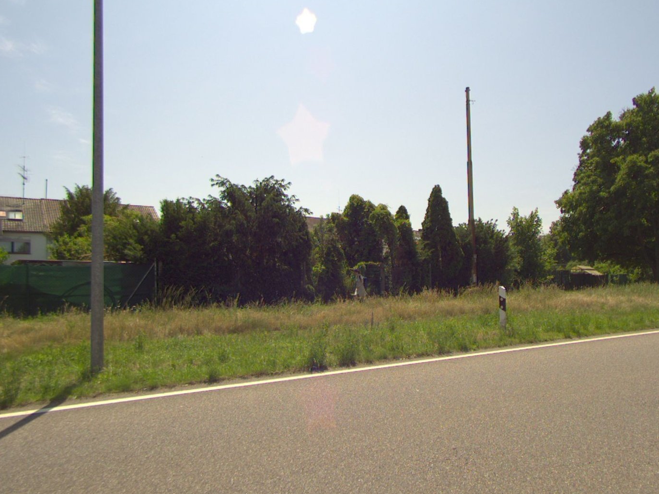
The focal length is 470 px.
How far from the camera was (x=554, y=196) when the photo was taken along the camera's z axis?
43886 mm

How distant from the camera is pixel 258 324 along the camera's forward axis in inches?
408

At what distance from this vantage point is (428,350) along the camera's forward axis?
780 centimetres

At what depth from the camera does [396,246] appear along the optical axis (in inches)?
848

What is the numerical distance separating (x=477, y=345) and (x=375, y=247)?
14.5m

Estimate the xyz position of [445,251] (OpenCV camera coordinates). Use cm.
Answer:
(565, 21, 2294)

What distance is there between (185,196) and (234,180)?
7.41ft

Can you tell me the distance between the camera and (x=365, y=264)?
22827mm

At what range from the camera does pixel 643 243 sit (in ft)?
138

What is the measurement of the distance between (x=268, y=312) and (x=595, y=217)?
33.7 meters

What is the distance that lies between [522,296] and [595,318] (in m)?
4.88

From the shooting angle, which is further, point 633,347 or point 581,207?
point 581,207

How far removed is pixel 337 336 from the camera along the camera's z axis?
339 inches

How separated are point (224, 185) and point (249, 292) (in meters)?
3.98

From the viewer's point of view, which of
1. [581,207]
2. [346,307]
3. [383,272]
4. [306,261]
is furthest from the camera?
[581,207]

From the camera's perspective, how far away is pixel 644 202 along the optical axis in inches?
1533

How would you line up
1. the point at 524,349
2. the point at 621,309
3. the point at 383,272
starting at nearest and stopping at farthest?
the point at 524,349 → the point at 621,309 → the point at 383,272

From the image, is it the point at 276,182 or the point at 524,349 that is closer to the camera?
the point at 524,349

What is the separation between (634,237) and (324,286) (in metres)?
32.7

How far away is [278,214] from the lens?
1736 cm

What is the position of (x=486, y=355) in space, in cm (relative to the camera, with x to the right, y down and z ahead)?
(248, 165, 742)

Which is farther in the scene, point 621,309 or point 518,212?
point 518,212

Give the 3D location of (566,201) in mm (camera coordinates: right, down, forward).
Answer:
(20111, -3731, 40181)
